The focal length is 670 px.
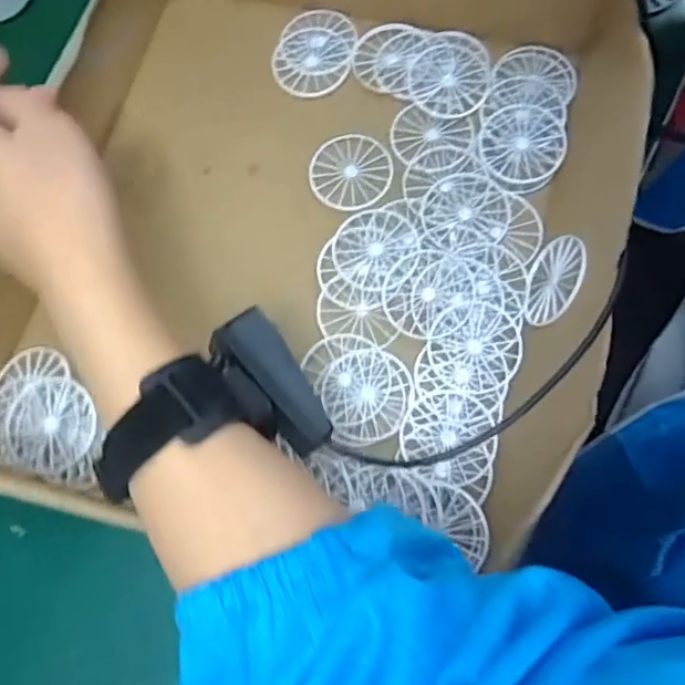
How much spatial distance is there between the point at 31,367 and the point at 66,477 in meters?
0.07

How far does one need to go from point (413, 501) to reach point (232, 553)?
131mm

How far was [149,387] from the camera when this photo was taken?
0.839ft

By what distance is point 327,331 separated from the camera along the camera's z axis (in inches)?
15.19

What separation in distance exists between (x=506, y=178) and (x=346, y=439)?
0.18 m

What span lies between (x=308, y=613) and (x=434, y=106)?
31.4 cm

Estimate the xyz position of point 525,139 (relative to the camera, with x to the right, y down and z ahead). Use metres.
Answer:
(0.110, -0.122, 0.396)

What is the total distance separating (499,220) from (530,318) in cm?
6.2

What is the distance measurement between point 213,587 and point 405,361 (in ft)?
0.59

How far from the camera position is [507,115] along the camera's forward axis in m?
0.40

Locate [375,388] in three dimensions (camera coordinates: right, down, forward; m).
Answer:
(0.018, 0.026, 0.368)

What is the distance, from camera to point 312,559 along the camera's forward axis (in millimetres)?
229

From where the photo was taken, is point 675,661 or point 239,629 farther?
point 239,629

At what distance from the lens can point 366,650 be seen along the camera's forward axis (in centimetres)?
20.2

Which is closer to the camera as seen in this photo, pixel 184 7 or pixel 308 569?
pixel 308 569

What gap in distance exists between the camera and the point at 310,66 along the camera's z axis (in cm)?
43.2

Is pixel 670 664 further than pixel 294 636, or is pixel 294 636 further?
pixel 294 636

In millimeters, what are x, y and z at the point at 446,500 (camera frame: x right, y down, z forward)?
(54, 82, 345)

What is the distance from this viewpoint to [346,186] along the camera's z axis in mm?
405

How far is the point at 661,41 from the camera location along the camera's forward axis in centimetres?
44.0

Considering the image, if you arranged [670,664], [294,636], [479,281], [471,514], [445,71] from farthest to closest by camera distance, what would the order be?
[445,71] → [479,281] → [471,514] → [294,636] → [670,664]

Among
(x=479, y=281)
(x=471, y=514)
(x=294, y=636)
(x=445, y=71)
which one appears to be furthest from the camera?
(x=445, y=71)

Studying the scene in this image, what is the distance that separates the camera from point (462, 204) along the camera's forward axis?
392 millimetres
